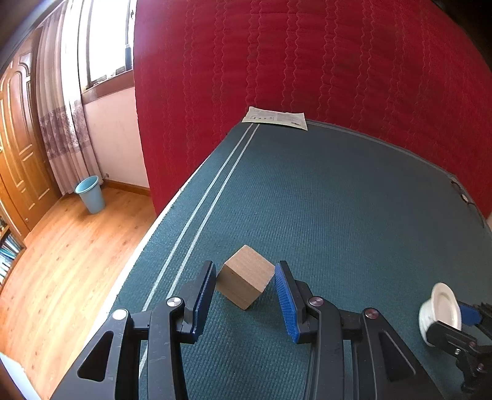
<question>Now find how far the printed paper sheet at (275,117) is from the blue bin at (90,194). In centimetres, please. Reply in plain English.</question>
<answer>I'd say 139.5 cm.</answer>
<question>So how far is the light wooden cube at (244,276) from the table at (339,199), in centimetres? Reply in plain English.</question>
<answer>That's roughly 15.9 cm.</answer>
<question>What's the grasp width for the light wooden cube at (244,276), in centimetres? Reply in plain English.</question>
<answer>3.0 cm, roughly.</answer>
